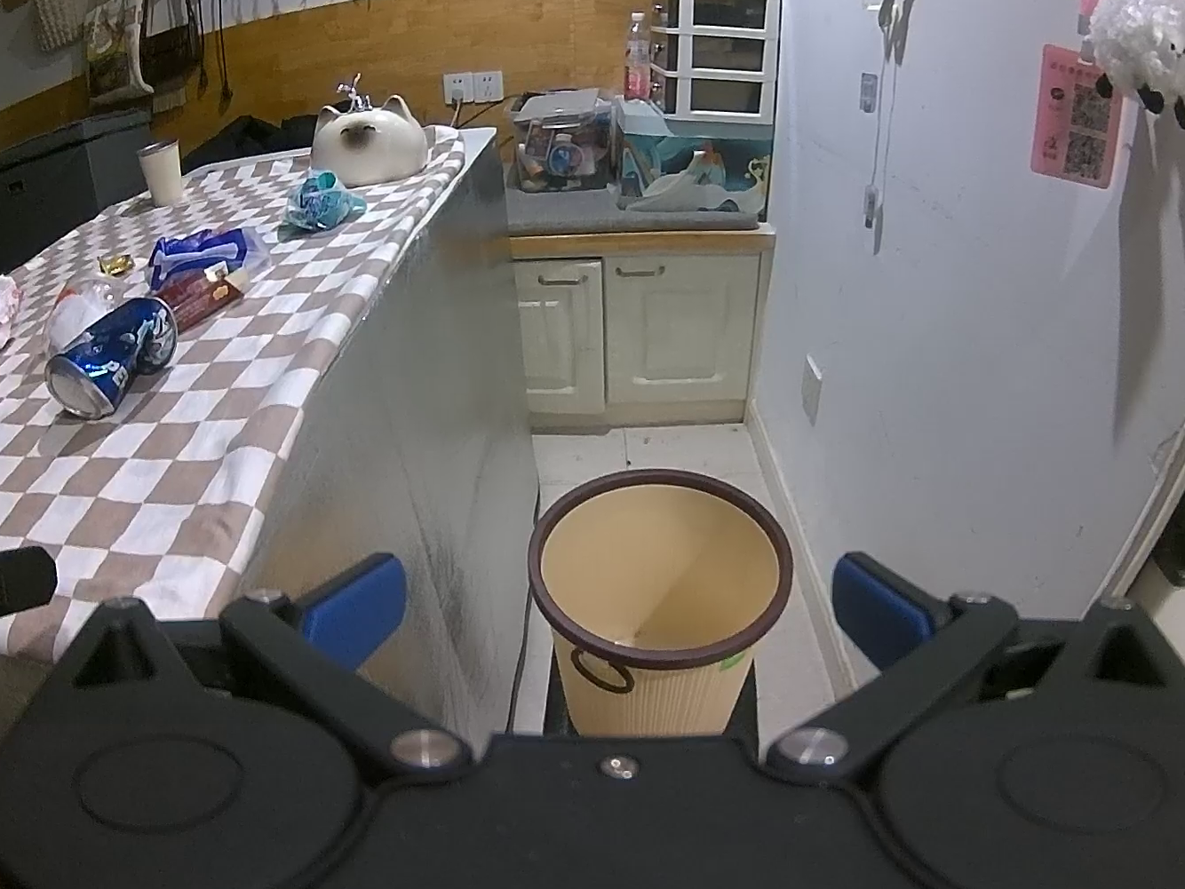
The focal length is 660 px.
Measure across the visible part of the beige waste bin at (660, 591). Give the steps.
Actual size ≈ 22.4 cm
Edges: (536, 603), (788, 603)
Size in pixels = 788 − 536 = 252 px
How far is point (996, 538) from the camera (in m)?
0.59
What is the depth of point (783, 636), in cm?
112.5
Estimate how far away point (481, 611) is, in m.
0.85
